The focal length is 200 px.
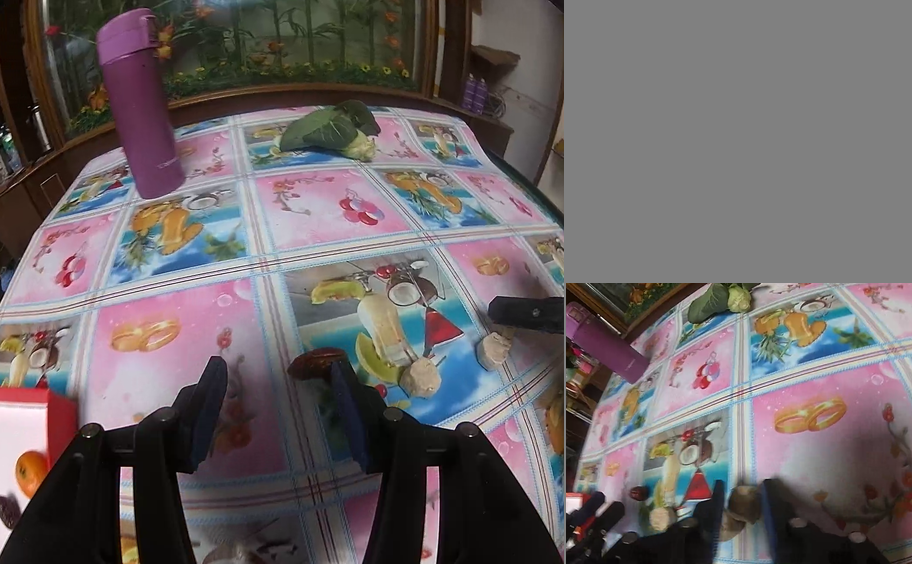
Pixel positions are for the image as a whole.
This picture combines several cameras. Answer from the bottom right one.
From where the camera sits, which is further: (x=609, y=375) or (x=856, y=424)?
(x=609, y=375)

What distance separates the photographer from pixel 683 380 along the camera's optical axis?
24.6cm

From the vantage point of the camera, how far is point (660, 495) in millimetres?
173

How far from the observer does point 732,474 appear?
0.143m

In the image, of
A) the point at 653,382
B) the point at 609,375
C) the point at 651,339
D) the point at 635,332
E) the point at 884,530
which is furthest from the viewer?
the point at 609,375

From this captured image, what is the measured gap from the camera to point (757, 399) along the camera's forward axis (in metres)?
0.164

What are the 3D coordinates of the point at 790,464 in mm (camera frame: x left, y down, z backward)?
(-34, 27, -124)

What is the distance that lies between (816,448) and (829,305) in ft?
0.570

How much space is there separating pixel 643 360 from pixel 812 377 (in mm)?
337

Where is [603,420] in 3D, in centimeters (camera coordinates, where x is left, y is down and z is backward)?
(31.3, -1.2, -37.4)

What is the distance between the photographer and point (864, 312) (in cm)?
15.0

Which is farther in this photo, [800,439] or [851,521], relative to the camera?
[800,439]

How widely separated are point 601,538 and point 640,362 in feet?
1.070

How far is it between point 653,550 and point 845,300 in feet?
0.913

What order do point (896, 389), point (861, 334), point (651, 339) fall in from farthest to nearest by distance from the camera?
point (651, 339), point (861, 334), point (896, 389)

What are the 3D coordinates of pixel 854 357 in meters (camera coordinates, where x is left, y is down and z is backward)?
(-0.094, -0.056, -0.134)

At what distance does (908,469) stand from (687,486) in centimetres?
16.9

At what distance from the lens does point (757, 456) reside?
0.139 m

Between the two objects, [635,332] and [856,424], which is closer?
[856,424]

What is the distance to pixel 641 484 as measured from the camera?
0.647ft

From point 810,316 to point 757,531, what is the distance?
0.704ft

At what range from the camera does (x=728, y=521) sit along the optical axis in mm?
116

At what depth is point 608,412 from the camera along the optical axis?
380mm
